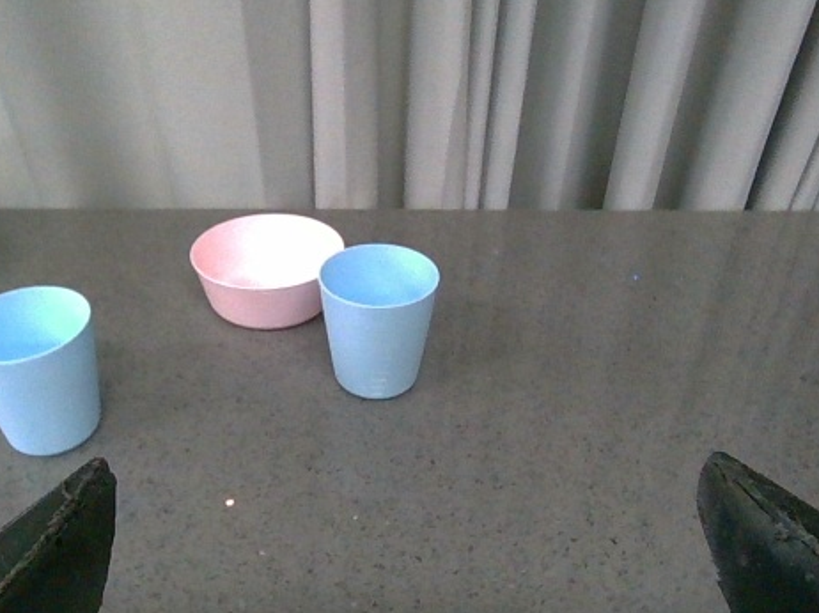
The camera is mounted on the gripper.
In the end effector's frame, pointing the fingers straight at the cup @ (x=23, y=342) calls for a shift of 20.9 centimeters left and 16.3 centimeters down.
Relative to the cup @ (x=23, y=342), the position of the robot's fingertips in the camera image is lower.
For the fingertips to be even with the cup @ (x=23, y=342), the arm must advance 29.4 centimeters.
